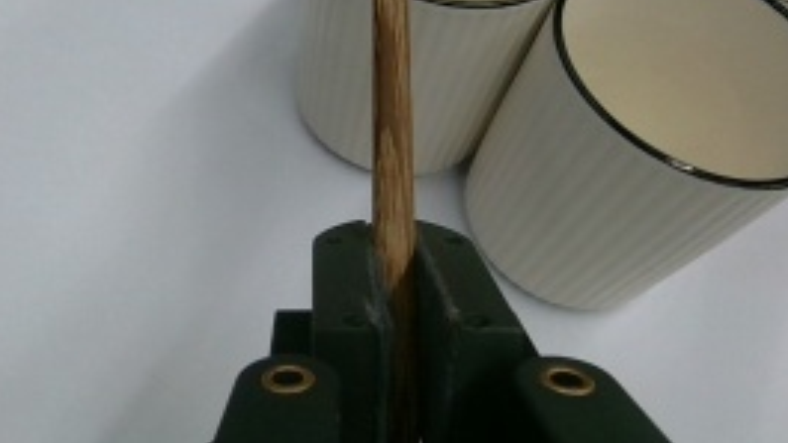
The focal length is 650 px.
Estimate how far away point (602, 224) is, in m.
0.194
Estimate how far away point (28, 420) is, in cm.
20.7
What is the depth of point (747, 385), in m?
0.244
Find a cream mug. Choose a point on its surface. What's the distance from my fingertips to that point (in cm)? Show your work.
Where the fingertips would meet: pixel (384, 274), depth ≈ 11.4 cm
Cream mug: pixel (673, 117), depth ≈ 24.6 cm
Ahead = object depth − fingertip depth = 24.6 − 11.4 = 13.2 cm
Right of the fingertips ≈ 12.2 cm
Down from the fingertips ≈ -5.1 cm
Total distance = √(ahead² + right² + down²) = √(13.2² + 12.2² + (-5.1)²) = 18.7 cm
